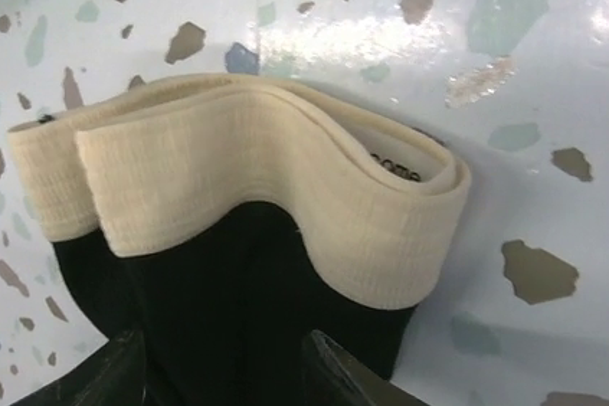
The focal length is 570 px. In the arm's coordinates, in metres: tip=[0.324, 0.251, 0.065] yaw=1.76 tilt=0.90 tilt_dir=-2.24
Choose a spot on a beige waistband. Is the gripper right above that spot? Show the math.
Beige waistband: at (149, 164)
Spot straight below the gripper: (301, 307)
Error right in the picture ≈ -0.018 m
Error up in the picture ≈ 0.045 m
Picture right, in the arm's axes = (cos(yaw), sin(yaw)) = (cos(1.76), sin(1.76)) = (-0.188, 0.982)
Picture up, in the arm's axes = (-sin(yaw), cos(yaw)) = (-0.982, -0.188)
Move = error right × picture right + error up × picture up = -0.018 × (-0.188, 0.982) + 0.045 × (-0.982, -0.188) = (-0.041, -0.026) m
New position = tip + move = (0.324, 0.251) + (-0.041, -0.026) = (0.283, 0.225) m
Distance to move = √((-0.041)² + (-0.026)²) = 0.049 m
Lined up (within 0.02 m)? 0.049 ≥ 0.02, so no
